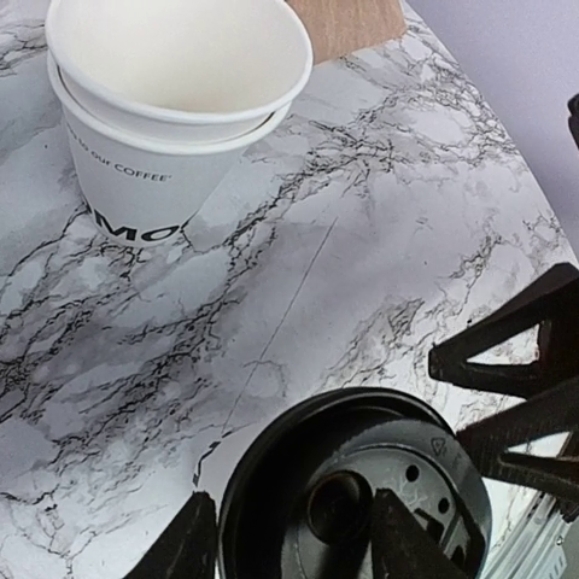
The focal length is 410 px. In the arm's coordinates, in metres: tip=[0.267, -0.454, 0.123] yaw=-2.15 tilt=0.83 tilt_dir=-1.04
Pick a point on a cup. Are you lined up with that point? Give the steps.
Cup: at (180, 71)
Spot straight below the gripper: (292, 509)
Gap right in the picture ≈ -0.036 m
Gap up in the picture ≈ 0.156 m
Picture right, in the arm's axes = (cos(yaw), sin(yaw)) = (cos(-2.15), sin(-2.15)) = (-0.547, -0.837)
Picture up, in the arm's axes = (-sin(yaw), cos(yaw)) = (0.837, -0.547)
Move = gap right × picture right + gap up × picture up = -0.036 × (-0.547, -0.837) + 0.156 × (0.837, -0.547) = (0.150, -0.055) m
Goal = tip + move = (0.267, -0.454) + (0.150, -0.055) = (0.417, -0.509) m
Distance to move = √(0.150² + (-0.055)²) = 0.160 m
Lined up (within 0.02 m)? 0.160 ≥ 0.02, so no
